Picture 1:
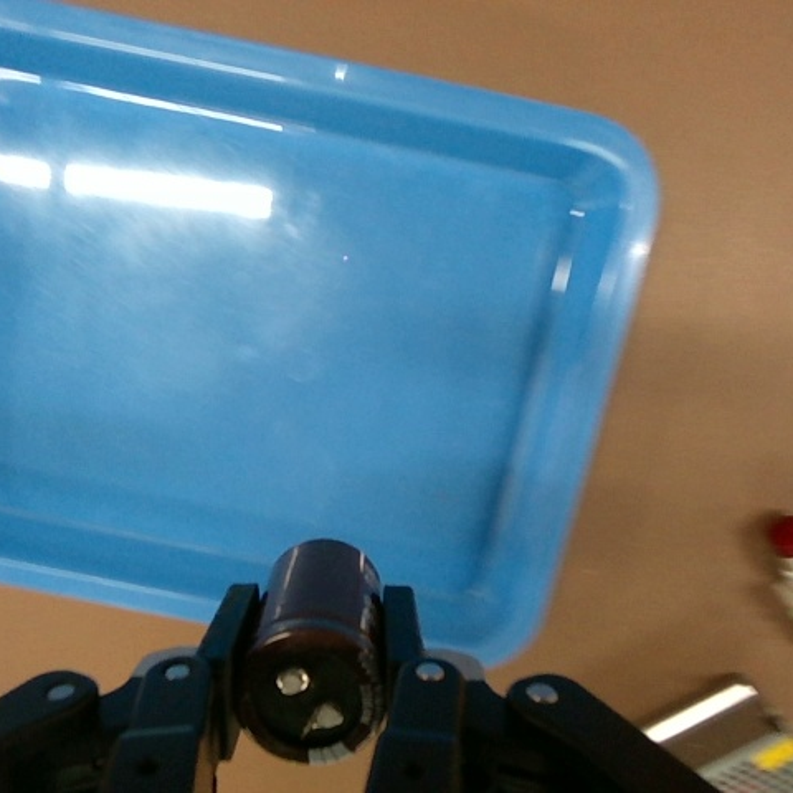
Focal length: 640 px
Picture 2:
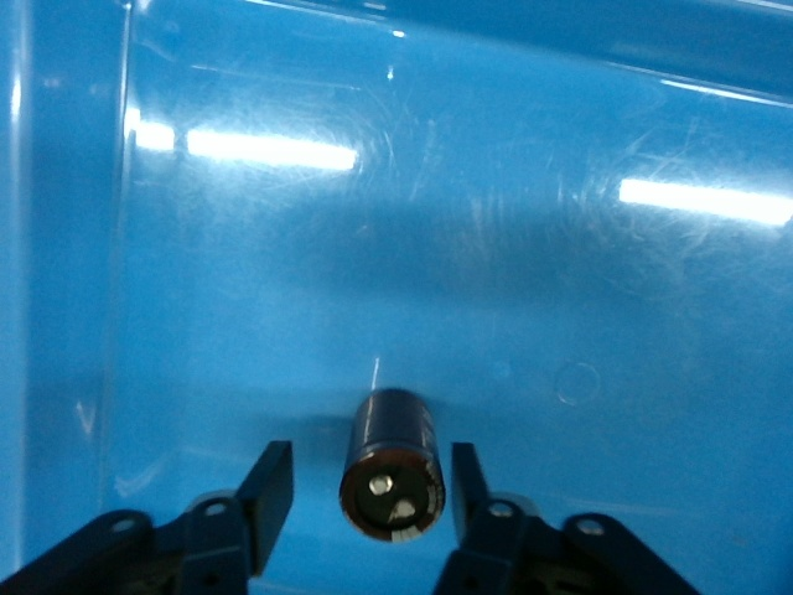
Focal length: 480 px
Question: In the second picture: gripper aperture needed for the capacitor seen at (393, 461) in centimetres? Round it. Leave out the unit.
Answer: 3

